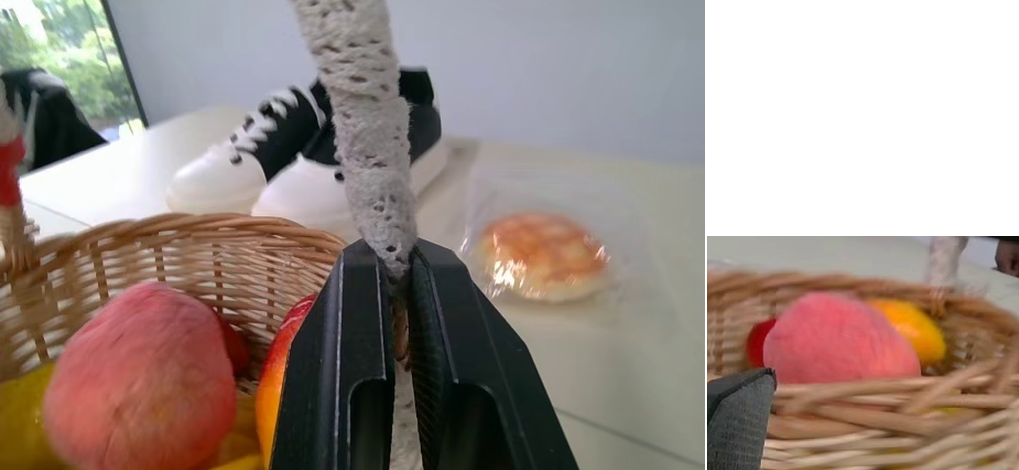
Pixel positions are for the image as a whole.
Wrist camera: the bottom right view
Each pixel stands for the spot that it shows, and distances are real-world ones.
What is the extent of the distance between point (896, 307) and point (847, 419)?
0.13m

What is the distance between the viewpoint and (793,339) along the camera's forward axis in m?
0.21

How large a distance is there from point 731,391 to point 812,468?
2.30 inches

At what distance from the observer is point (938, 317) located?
0.875ft

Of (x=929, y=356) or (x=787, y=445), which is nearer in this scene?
(x=787, y=445)

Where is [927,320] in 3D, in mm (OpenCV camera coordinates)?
(35, -18, 254)

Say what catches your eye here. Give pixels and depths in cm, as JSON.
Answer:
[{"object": "peach", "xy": [837, 339], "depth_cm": 20.1}]

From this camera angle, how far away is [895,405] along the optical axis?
0.14 metres

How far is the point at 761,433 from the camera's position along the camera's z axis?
0.10 meters

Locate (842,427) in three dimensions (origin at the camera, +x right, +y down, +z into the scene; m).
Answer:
(-0.006, 0.021, 0.134)

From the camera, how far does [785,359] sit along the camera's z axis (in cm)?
20.7

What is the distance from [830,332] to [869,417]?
2.98 inches

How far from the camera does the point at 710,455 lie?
7.1 centimetres

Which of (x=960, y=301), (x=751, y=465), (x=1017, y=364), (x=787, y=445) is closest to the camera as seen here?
(x=751, y=465)

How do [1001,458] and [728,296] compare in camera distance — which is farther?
[728,296]

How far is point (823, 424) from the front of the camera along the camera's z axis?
13.3cm

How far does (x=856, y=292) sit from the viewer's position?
0.954 feet

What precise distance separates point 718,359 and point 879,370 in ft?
0.42
